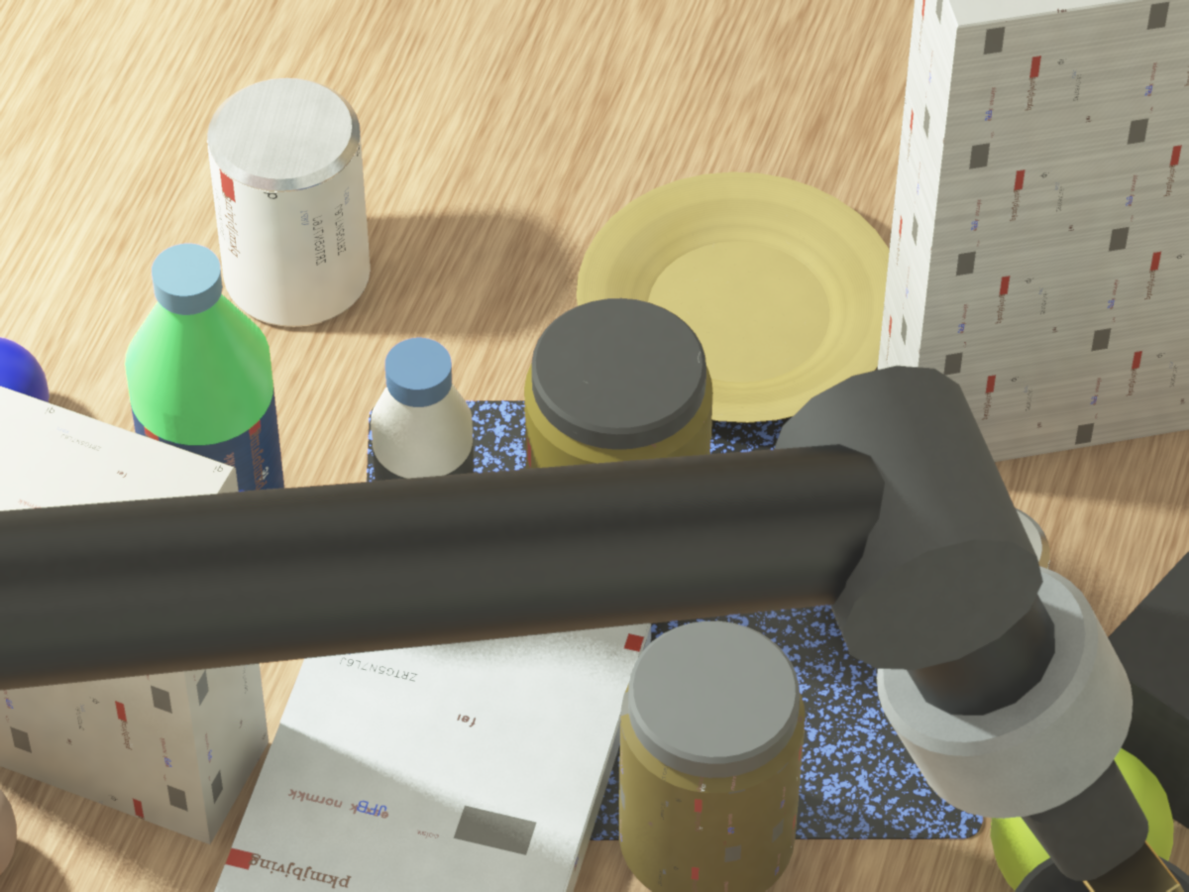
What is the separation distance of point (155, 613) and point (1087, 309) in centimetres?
85.5

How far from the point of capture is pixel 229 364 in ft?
5.299

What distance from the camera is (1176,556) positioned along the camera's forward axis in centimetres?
175.2

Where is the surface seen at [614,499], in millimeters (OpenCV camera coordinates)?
(6, 14, 994)

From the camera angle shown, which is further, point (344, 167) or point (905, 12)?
point (905, 12)

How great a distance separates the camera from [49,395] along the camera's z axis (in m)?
1.810

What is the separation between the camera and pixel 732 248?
186.3cm

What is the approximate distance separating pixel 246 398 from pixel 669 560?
2.148 ft

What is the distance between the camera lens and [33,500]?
1.510m

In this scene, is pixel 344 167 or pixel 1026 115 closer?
pixel 1026 115

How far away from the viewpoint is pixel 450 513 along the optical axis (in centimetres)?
97.0

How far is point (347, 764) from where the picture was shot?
165.2 centimetres

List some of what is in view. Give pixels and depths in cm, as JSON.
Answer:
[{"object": "can", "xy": [289, 201], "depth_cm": 175.8}]

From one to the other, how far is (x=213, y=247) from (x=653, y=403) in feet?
1.121

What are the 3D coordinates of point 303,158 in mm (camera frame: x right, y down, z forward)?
(-140, -138, 1759)

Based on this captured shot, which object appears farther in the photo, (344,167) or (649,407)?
(344,167)

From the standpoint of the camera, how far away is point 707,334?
1.828 metres

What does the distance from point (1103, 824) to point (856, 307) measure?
73.1cm
